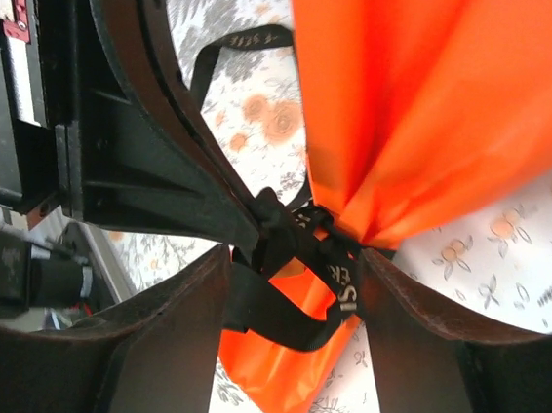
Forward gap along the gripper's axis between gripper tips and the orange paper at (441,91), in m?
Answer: Looks like 0.094 m.
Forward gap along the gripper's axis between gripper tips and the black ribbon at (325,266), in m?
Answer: Looks like 0.039 m.
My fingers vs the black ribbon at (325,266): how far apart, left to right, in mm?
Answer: Roughly 18 mm right for the black ribbon at (325,266).
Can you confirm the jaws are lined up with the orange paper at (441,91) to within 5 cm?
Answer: no
